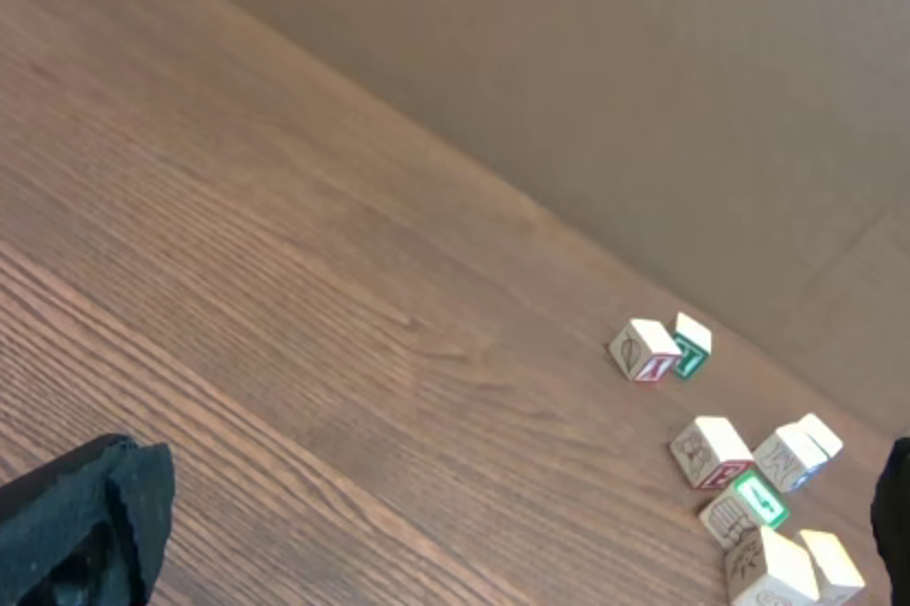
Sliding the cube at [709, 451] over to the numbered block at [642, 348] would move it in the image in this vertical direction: up.
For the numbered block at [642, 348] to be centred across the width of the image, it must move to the left.
